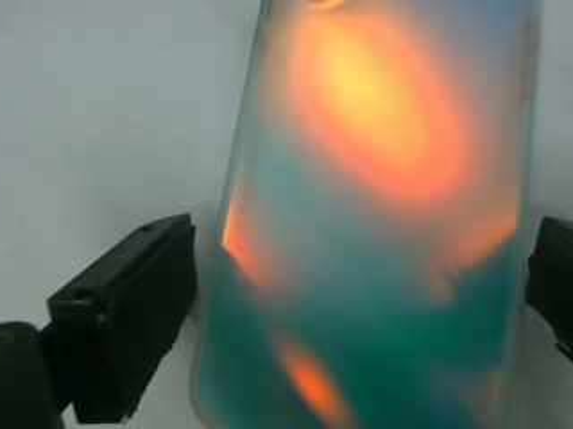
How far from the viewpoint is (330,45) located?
0.110 meters

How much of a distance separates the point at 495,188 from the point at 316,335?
0.062 metres

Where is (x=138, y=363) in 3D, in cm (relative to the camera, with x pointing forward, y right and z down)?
(6.9, -2.5, 2.6)

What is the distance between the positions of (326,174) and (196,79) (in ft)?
0.151

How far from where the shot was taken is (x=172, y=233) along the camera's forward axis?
82 mm

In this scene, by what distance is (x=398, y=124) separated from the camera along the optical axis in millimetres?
106

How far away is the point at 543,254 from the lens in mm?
77

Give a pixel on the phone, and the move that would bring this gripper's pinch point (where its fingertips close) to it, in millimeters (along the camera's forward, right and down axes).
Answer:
[371, 222], offset (-8, 4, -4)

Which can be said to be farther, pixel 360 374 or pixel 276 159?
pixel 276 159

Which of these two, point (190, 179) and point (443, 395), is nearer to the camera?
point (443, 395)

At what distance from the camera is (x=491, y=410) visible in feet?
0.310

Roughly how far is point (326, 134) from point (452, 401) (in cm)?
7.3

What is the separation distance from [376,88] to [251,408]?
88mm

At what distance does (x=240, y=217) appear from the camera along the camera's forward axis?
0.106 meters

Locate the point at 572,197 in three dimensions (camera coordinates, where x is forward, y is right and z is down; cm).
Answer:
(9.9, 7.8, -0.5)

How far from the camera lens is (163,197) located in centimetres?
10.8

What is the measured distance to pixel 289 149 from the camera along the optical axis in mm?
107
